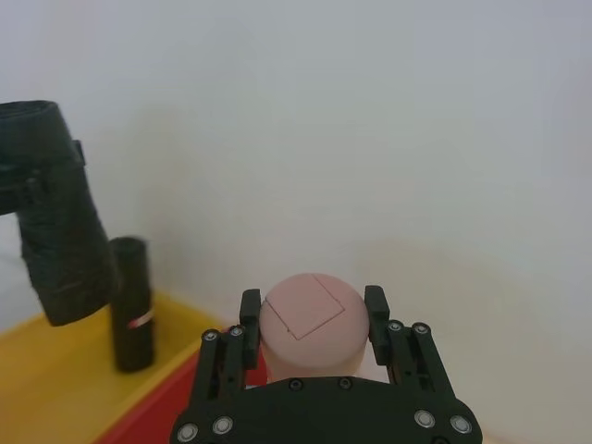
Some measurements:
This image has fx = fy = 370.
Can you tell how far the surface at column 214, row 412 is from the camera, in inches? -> Roughly 4.1 inches from the viewpoint.
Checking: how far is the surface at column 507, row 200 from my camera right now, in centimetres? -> 25.9 centimetres from the camera.
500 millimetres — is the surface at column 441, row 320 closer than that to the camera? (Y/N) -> Y
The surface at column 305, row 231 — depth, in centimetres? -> The depth is 34.0 centimetres.
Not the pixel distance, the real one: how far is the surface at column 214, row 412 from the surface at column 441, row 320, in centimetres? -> Just about 25.6 centimetres.
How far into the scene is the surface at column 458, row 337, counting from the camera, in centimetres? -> About 30.7 centimetres.
